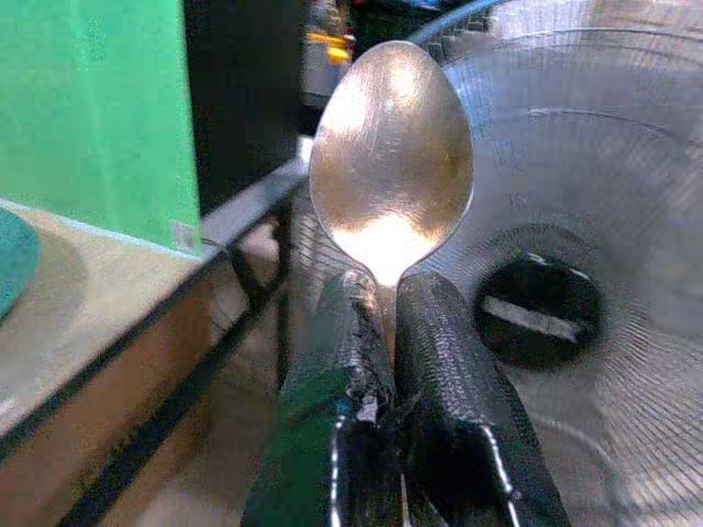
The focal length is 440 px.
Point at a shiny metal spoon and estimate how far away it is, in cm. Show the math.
Location: (391, 161)
Edges: (311, 158), (455, 228)
Size in pixels = sqrt((455 - 311)^2 + (228 - 158)^2) = 160 px
Physical size: about 4.2 cm
Distance = focal length * physical size / size in pixels = 440 * 4.2 / 160 = 11.6 cm
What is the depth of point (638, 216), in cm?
27.3
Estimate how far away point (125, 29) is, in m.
0.272
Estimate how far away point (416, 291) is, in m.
0.094
